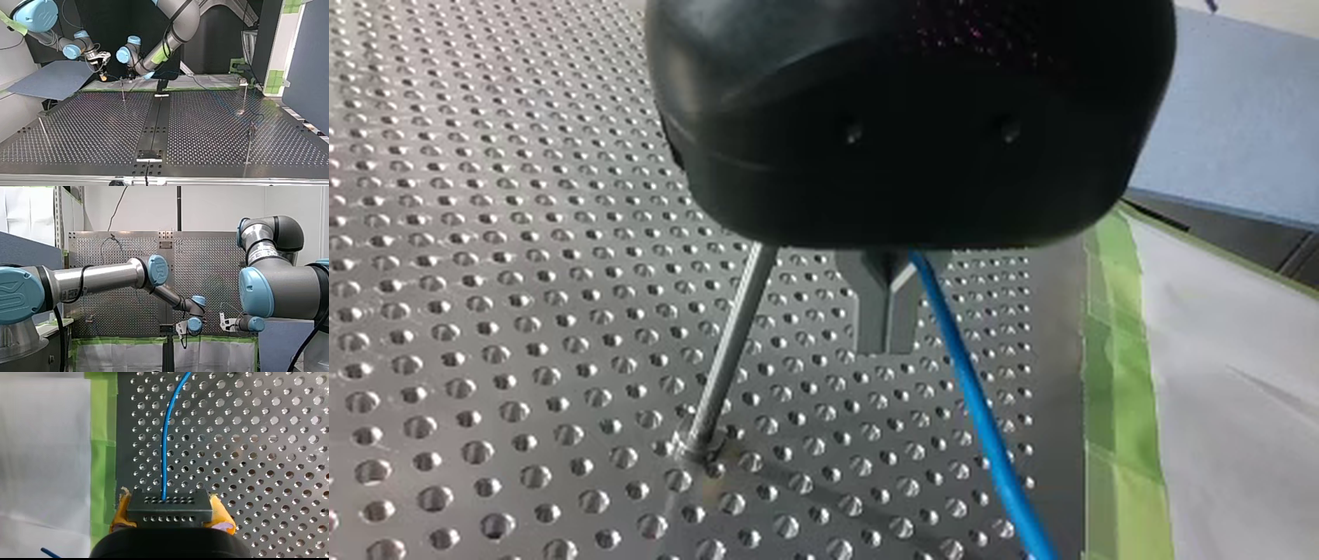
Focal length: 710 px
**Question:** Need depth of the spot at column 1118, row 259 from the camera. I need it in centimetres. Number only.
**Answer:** 52.0

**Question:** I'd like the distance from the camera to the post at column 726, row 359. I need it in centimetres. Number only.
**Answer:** 23.1

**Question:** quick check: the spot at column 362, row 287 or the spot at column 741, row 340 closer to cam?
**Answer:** spot at column 741, row 340

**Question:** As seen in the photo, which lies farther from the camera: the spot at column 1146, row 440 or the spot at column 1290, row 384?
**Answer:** spot at column 1290, row 384

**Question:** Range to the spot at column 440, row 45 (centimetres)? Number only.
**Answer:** 42.7

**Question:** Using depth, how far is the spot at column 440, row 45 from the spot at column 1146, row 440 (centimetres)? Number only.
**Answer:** 45.7

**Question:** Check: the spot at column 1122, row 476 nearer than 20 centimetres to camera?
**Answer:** nope

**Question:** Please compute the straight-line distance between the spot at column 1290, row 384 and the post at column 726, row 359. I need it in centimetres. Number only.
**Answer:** 42.7

